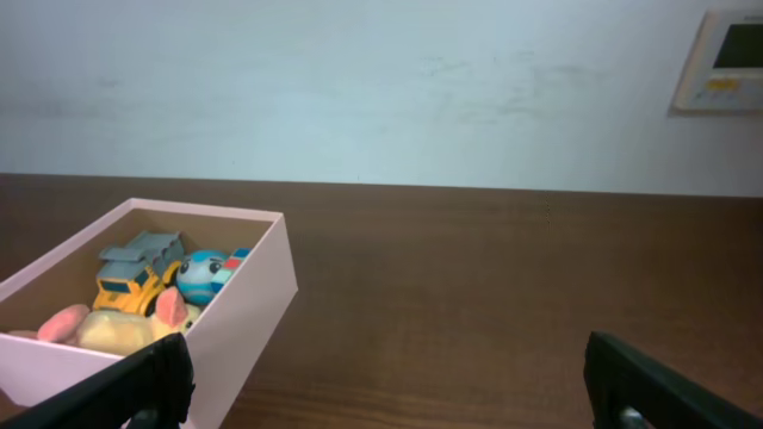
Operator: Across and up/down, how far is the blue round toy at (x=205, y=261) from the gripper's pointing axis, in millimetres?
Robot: 180 mm to the left, then 140 mm down
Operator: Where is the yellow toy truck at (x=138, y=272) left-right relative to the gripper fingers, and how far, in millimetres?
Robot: 235 mm to the left
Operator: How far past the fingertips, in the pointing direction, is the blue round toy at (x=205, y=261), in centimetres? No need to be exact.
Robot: 27 cm
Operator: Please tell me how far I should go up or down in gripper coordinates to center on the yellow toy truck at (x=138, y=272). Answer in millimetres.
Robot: 137 mm down
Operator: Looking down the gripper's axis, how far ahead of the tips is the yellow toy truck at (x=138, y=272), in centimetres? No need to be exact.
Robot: 24 cm
